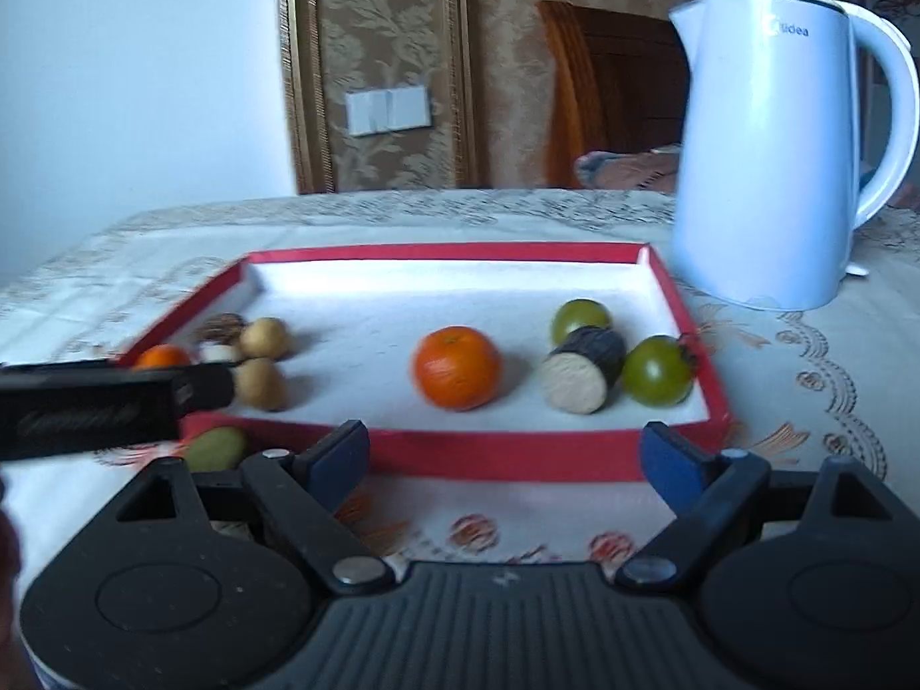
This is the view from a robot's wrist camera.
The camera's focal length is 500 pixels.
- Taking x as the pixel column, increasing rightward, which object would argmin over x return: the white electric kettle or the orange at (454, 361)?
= the orange
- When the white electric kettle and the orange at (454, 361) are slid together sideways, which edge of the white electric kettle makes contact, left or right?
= left
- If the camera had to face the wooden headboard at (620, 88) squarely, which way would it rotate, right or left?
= right
